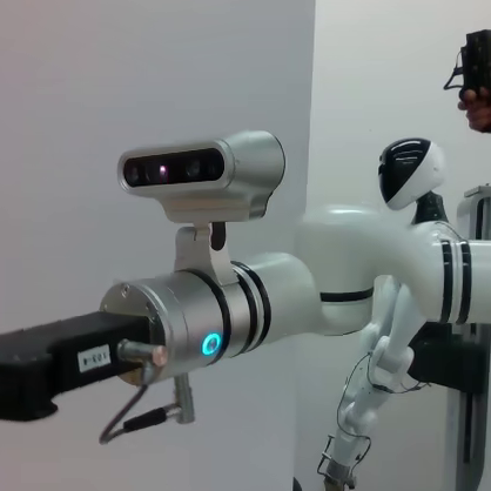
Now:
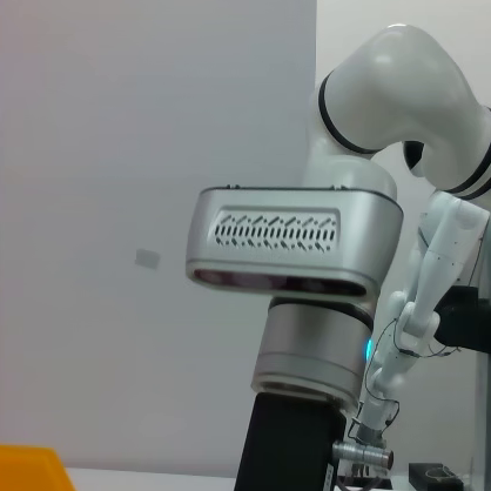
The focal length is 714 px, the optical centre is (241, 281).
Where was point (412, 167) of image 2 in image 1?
[389, 200]
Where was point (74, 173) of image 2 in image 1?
[52, 197]
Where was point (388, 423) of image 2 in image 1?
[358, 459]
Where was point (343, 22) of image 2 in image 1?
[322, 53]
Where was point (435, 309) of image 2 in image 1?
[409, 344]
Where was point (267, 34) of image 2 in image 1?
[262, 61]
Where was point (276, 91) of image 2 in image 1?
[270, 120]
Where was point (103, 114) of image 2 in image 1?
[86, 136]
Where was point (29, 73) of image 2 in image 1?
[8, 89]
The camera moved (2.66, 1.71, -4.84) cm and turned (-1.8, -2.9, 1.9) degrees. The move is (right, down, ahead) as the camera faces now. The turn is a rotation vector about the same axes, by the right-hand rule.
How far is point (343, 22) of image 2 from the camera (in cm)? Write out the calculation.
In image 1: (322, 53)
Lens distortion: small
With the camera's turn undone = (322, 53) rotated by (1.8, 2.9, -1.9) degrees = (352, 23)
Parallax in x = 352 - 343 = 9 px, too small to triangulate
Depth ~ 260.1 cm
